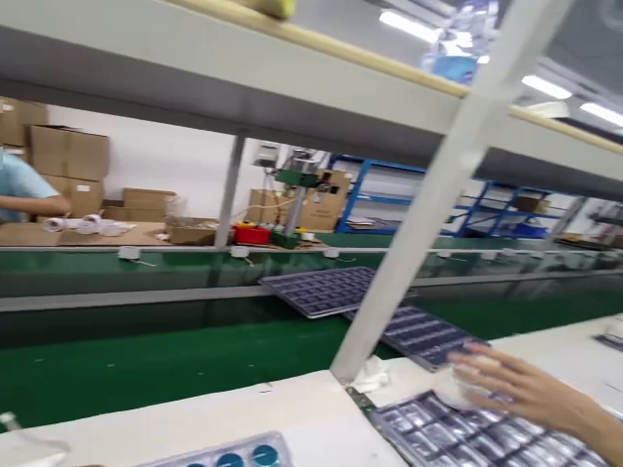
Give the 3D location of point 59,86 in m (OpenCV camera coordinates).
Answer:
(-0.610, -0.472, 0.732)

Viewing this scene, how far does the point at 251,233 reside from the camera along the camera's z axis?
1.065 metres

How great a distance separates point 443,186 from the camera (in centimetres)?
35.9

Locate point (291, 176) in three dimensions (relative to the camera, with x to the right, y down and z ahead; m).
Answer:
(-0.073, -0.257, 1.116)

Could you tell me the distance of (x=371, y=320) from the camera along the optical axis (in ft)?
1.354

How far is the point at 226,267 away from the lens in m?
1.065

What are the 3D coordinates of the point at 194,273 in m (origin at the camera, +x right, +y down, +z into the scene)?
(-0.414, 0.187, 1.047)

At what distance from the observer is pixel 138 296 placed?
566 millimetres

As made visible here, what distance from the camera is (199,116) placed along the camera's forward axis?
820mm

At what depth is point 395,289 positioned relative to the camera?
0.396 metres

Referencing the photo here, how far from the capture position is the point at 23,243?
775 millimetres

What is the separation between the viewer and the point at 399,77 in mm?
297
